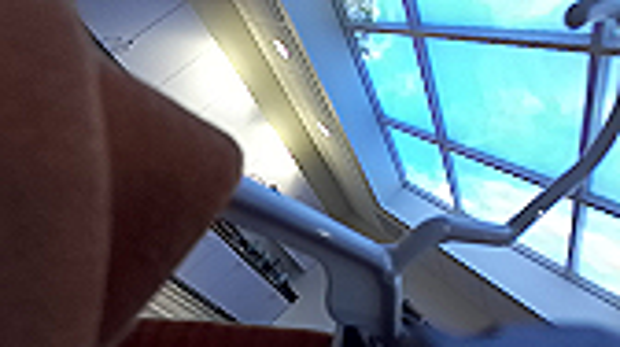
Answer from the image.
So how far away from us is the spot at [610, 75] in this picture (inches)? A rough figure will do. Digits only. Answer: 66
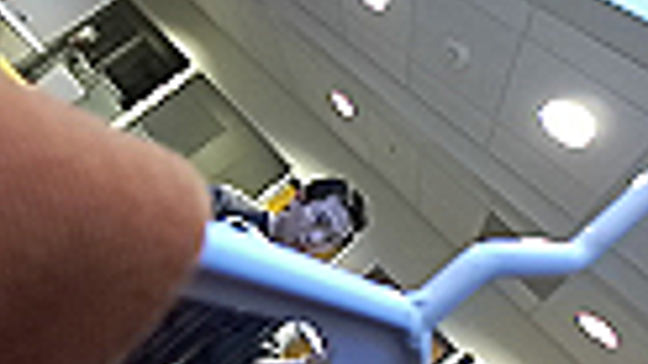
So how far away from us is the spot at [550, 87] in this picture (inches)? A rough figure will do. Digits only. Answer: 80
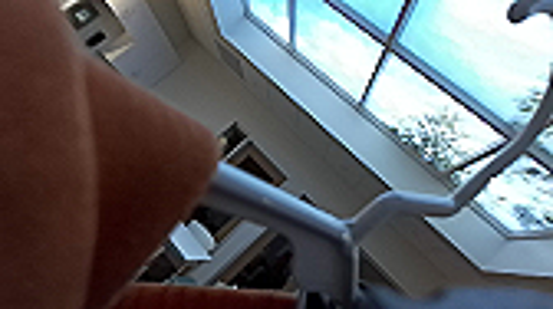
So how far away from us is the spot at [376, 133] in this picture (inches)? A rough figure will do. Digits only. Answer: 113
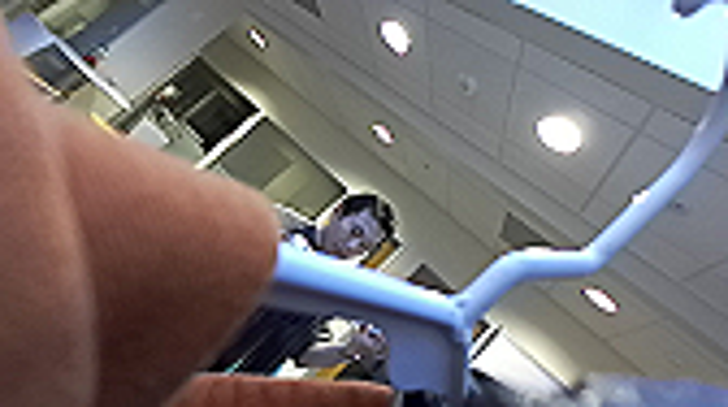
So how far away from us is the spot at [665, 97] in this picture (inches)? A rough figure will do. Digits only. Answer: 59
